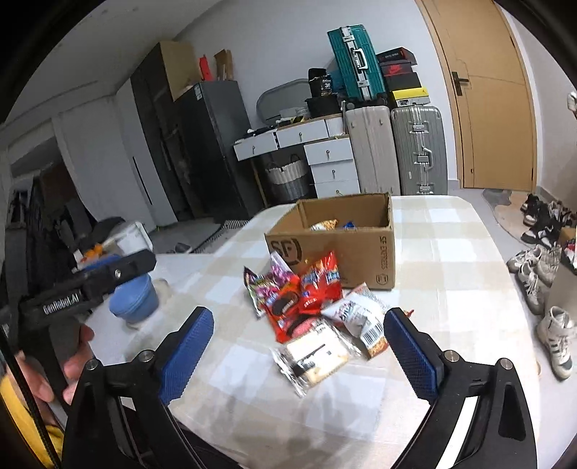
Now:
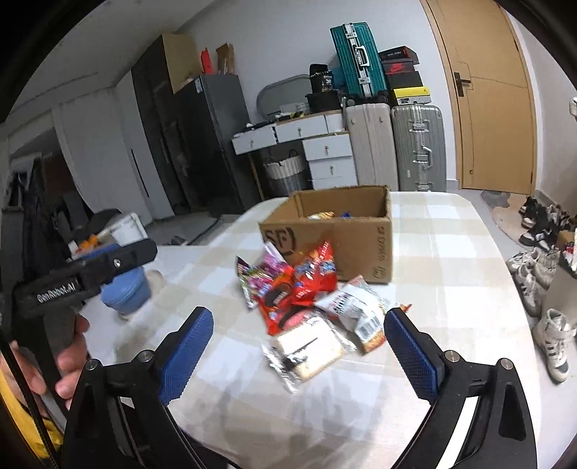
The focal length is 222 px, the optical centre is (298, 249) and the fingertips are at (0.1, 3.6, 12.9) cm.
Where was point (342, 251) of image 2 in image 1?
[346, 260]
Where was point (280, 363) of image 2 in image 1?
[288, 369]
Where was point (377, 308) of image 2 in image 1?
[380, 314]
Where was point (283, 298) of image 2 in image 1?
[290, 307]
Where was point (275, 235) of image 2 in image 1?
[281, 245]
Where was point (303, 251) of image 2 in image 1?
[308, 260]
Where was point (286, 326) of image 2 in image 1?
[294, 334]
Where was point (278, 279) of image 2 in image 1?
[284, 288]
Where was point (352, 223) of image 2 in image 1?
[355, 234]
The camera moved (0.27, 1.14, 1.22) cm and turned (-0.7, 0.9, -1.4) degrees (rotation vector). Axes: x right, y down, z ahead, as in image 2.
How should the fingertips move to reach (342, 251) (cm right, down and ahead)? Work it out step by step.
In image 1: (346, 260)
Lens distortion: small
Corrected for the turn = (346, 260) rotated by (0.7, -0.9, 1.4) degrees = (342, 258)
Disparity in y = 258 − 251 = 7 px, too small to triangulate
Depth by eye ≈ 33.6 cm
Right of the camera = (x − centre x) × depth ÷ focal length = (342 − 298) × 33.6 ÷ 222 = 6.7 cm
Down from the camera = (y − centre y) × depth ÷ focal length = (251 − 249) × 33.6 ÷ 222 = 0.3 cm
From the fingertips = (right, down, depth) − fingertips = (6.7, 0.3, 33.6) − (0.1, 3.6, 12.9) = (6.6, -3.3, 20.7) cm
Between the fingers? no
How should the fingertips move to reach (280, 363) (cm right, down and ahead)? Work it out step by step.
In image 1: (288, 369)
Lens distortion: too large to triangulate
Depth by eye ≈ 26.3 cm
Right of the camera ≈ -2.5 cm
Down from the camera ≈ 14.9 cm
From the fingertips = (right, down, depth) − fingertips = (-2.5, 14.9, 26.3) − (0.1, 3.6, 12.9) = (-2.6, 11.3, 13.4) cm
Between the fingers? no
